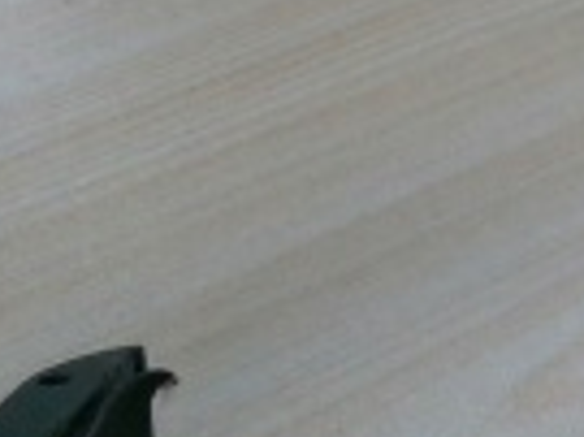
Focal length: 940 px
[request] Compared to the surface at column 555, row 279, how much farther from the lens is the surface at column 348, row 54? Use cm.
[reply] 3.4
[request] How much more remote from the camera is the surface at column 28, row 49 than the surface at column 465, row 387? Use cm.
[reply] 5.0
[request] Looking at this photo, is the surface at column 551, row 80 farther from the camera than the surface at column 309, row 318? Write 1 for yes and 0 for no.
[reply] 1
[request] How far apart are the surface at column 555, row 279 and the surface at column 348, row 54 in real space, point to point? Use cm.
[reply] 6.2
